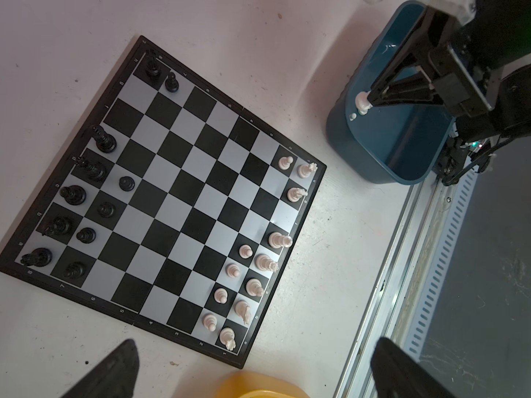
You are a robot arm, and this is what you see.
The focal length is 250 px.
What direction should the gripper shift laterally to get farther from the white pawn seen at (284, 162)?
left
Would a 320 mm forward shift leave the gripper's fingertips beyond the black-and-silver checked chessboard seen at (199, 153)?
yes
Does the gripper lie to the right of the black-and-silver checked chessboard seen at (199, 153) in the frame?
yes
